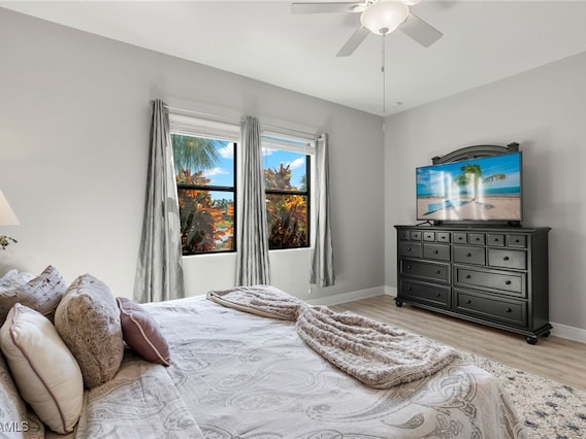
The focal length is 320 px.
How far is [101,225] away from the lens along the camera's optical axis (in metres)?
2.85

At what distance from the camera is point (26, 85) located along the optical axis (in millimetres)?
2531

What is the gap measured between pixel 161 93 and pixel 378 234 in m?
3.60

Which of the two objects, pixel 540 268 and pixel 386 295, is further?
pixel 386 295

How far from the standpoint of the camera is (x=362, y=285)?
487 centimetres

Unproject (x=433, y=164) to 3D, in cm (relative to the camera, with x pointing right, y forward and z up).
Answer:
(192, 439, 76)

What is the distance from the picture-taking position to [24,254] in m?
2.52

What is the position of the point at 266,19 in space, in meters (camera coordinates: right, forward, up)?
(-0.22, 2.59, 1.64)

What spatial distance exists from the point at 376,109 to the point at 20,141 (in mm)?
4256

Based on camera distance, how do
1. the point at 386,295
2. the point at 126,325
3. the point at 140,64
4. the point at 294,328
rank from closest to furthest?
the point at 126,325 < the point at 294,328 < the point at 140,64 < the point at 386,295

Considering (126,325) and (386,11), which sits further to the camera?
(386,11)

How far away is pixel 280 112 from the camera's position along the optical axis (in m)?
3.98

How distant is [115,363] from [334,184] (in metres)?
3.75

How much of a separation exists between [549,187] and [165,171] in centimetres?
398

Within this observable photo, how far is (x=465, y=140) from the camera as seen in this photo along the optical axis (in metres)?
4.11

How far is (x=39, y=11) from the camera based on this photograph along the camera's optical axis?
8.19 feet

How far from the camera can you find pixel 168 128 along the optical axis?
312cm

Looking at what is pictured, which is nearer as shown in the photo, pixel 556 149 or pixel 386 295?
pixel 556 149

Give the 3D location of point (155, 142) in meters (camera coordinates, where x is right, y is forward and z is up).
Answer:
(-1.33, 3.04, 0.74)

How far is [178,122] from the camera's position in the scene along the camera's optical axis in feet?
10.6

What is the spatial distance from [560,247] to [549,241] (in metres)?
0.11

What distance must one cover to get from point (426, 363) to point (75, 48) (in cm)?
348

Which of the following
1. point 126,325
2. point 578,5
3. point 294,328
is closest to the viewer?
point 126,325
